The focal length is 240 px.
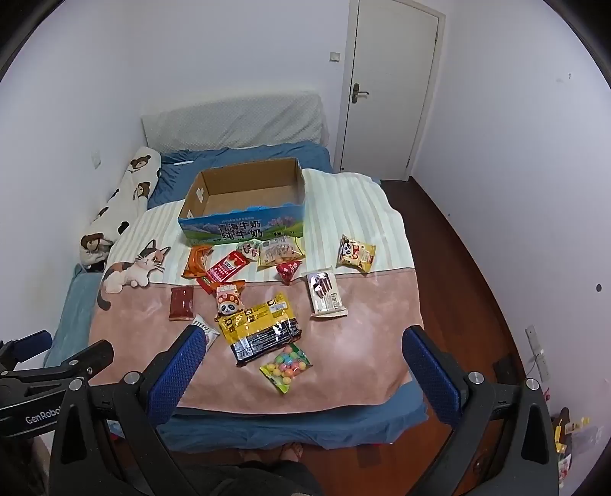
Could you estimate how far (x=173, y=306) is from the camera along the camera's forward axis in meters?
0.506

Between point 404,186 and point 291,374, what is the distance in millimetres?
2244

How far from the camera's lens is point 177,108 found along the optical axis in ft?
4.512

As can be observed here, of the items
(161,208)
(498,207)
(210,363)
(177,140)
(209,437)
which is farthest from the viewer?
(177,140)

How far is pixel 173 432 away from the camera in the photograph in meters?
0.513

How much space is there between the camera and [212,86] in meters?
1.339

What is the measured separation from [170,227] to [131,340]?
14.26 inches

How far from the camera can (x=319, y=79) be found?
1419 mm

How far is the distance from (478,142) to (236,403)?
6.586ft

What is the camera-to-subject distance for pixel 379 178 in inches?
85.48

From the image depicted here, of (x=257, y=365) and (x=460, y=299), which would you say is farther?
(x=460, y=299)

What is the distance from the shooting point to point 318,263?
0.568m

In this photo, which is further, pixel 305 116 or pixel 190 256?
pixel 305 116

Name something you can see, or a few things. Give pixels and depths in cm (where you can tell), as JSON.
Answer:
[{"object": "empty cardboard milk box", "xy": [244, 203]}, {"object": "white door", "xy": [390, 87], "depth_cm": 147.0}]

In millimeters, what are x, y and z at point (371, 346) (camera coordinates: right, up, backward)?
(148, -191, -461)

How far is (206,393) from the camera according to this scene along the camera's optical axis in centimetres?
41.6

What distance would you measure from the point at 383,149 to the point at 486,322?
1705 mm

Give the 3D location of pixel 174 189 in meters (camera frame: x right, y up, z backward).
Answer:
(-0.851, 0.449, -1.353)
